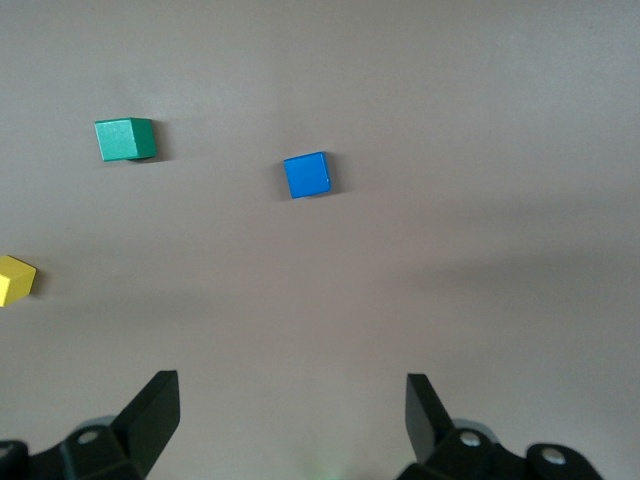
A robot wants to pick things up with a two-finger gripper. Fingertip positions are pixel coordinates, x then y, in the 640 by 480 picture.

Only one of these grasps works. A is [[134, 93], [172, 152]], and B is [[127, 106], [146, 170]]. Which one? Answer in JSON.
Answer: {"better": "B", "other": "slips"}

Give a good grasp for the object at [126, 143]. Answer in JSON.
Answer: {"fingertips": [[127, 111], [134, 166]]}

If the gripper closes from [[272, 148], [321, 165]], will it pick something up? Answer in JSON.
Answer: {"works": false, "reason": "finger_hits_object"}

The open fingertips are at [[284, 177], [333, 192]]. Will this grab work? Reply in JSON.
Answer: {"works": true}

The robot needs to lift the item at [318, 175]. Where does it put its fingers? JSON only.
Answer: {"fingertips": [[283, 179], [336, 167]]}

